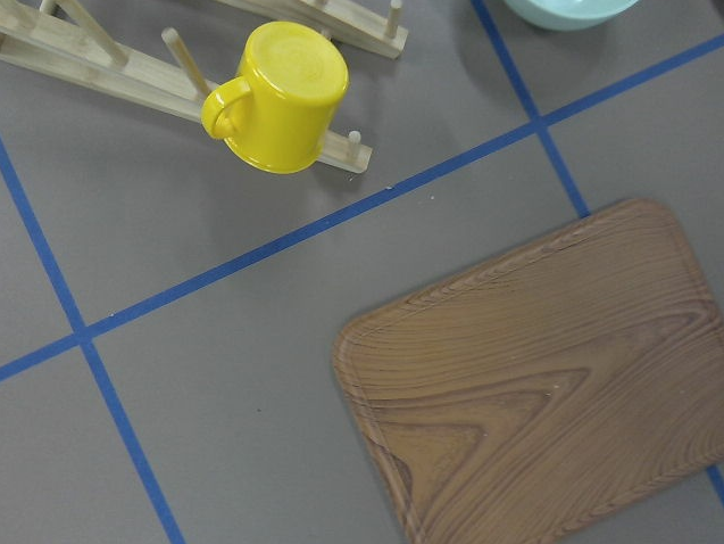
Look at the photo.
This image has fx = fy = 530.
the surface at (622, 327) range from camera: 16.3 inches
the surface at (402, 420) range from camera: 15.8 inches
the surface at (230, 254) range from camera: 16.4 inches
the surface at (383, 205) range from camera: 16.7 inches
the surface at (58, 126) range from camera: 16.3 inches
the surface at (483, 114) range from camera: 17.1 inches
